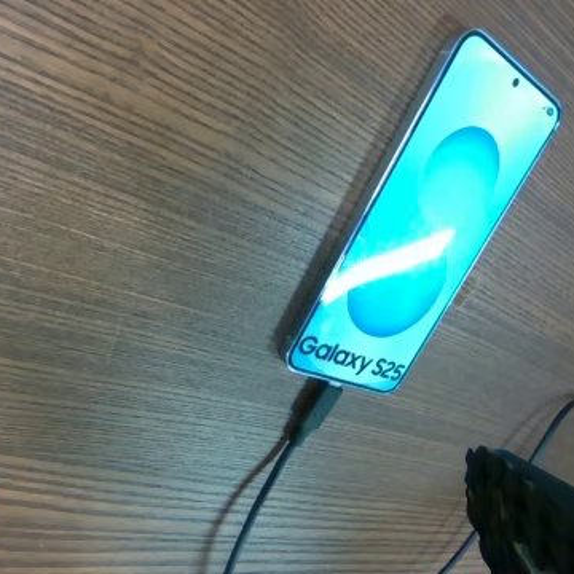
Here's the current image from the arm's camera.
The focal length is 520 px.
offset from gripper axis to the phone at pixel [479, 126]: right 9.4cm and up 4.1cm
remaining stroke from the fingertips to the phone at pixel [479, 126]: 13.8cm
